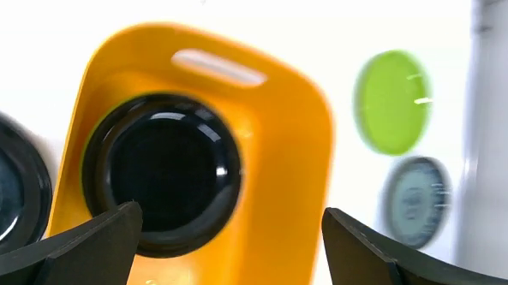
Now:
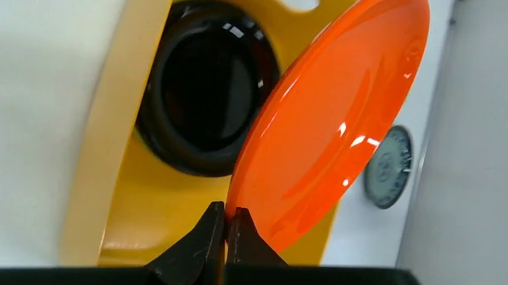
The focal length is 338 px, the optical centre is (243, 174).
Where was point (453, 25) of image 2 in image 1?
[487, 31]
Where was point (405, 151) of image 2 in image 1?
[434, 185]
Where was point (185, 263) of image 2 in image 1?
on the gripper
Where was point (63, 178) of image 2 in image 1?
hidden
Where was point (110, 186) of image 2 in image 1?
out of view
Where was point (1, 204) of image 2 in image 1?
out of view
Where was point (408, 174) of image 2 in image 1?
[442, 209]
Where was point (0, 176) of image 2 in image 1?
out of view
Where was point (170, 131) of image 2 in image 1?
hidden
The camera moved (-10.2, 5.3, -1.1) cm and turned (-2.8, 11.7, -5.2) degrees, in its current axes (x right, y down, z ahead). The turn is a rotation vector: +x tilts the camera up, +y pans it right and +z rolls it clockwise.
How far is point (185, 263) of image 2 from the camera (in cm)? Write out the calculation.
In image 1: it moves with the camera, so can't triangulate
Estimated depth ≈ 8.3 cm
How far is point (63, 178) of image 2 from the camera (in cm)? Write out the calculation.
In image 1: hidden, so can't triangulate
Estimated depth ≈ 26.4 cm
